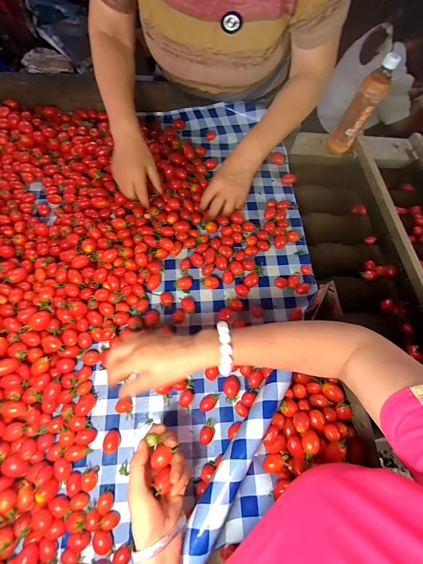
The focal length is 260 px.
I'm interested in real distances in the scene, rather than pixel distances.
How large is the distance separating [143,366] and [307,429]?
0.261 m

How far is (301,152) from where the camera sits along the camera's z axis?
0.705 metres

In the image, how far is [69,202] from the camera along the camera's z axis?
593mm

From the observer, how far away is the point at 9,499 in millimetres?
373

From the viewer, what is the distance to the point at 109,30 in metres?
0.506

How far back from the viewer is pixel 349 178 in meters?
0.739

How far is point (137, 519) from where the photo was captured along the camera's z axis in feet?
0.997

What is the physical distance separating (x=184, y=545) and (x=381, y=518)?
25.2cm

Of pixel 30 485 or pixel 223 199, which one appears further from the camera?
pixel 223 199

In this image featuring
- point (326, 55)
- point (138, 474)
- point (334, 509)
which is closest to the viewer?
point (334, 509)

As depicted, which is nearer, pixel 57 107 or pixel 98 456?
pixel 98 456

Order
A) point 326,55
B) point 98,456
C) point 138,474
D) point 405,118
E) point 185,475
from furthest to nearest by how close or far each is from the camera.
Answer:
point 405,118
point 326,55
point 98,456
point 185,475
point 138,474

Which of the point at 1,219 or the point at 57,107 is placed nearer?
the point at 1,219

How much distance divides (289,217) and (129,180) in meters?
0.369

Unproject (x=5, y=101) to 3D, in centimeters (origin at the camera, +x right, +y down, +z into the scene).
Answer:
(-52.6, -46.1, 67.5)

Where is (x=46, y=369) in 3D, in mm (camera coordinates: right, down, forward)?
(-283, 150, 453)

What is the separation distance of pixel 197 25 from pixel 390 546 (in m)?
0.711

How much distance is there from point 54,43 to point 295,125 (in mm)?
2517

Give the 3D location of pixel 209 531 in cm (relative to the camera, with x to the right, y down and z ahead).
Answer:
(-0.3, 31.2, 33.0)

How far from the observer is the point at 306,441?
1.253 ft

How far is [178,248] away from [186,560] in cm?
48.1

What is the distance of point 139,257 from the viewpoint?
1.723ft

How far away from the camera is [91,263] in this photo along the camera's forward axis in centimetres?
54.9
